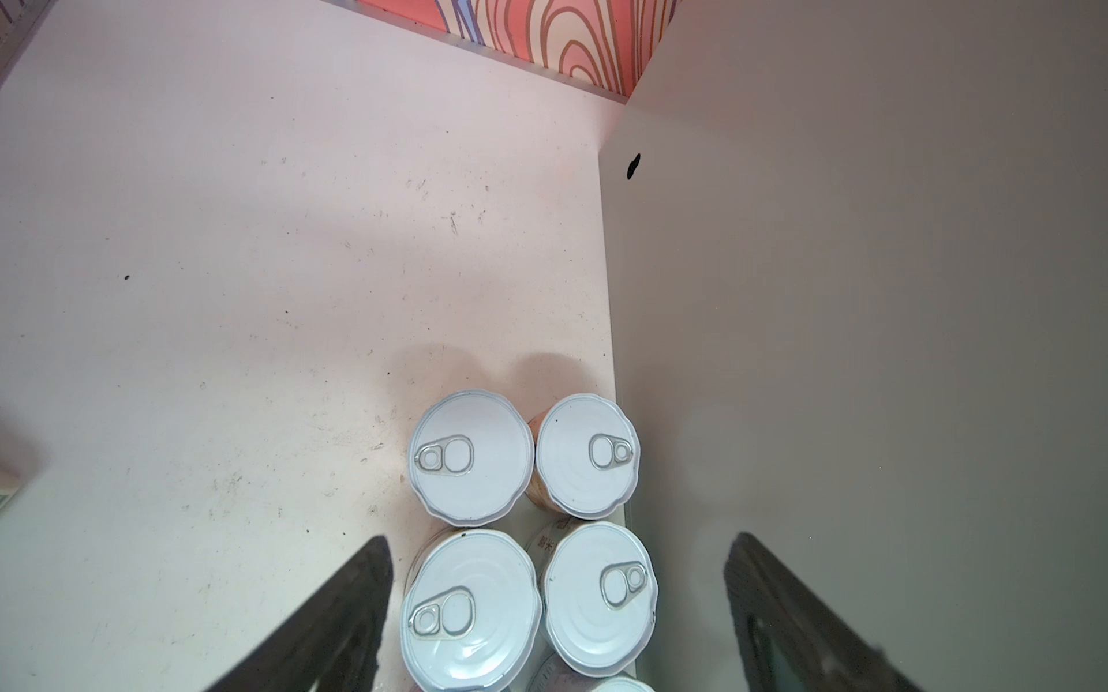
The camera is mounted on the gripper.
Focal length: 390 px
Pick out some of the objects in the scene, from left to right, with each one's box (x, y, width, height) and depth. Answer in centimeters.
- white tin can: [400, 529, 142, 163], 20.7 cm
- white tin can: [408, 390, 125, 137], 23.0 cm
- white tin can: [527, 394, 113, 126], 25.6 cm
- white tin can: [540, 521, 118, 157], 23.3 cm

